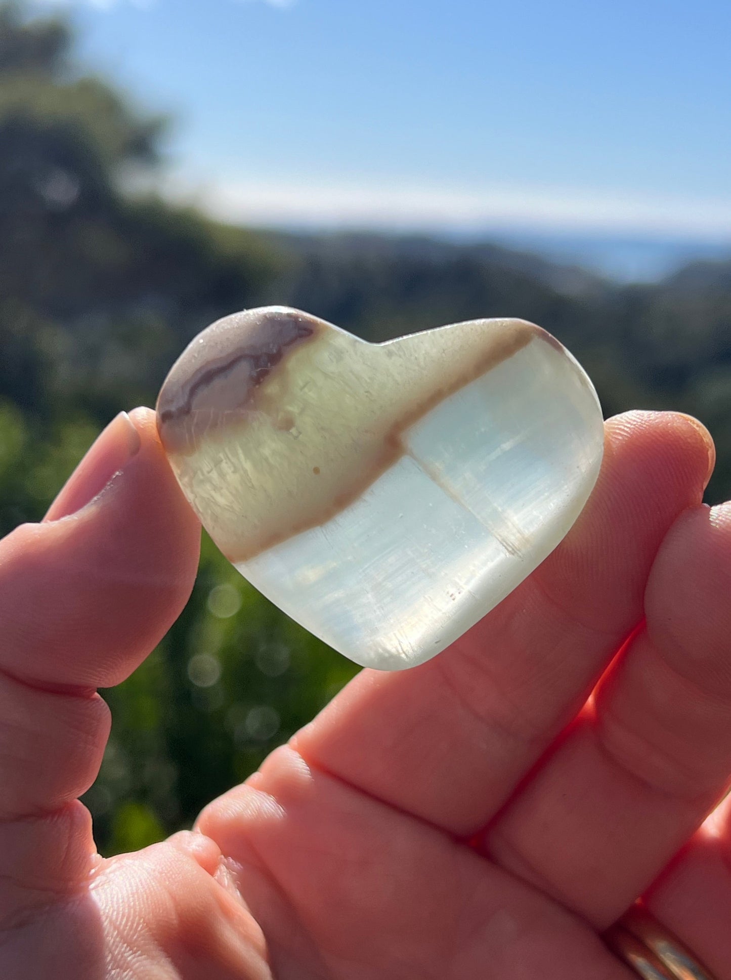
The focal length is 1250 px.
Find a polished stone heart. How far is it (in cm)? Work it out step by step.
Location: (381, 467)
Opposite edges: (162, 440), (589, 491)
Size in pixels = √((589 − 162)² + (491 − 440)²) = 430 px
True size ≈ 5.3 cm
Depth = focal length × true size / size in pixels = 1250 × 5.3 / 430 = 15.4 cm
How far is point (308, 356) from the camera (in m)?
0.149
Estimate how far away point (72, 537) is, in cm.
14.5
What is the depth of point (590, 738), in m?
0.182
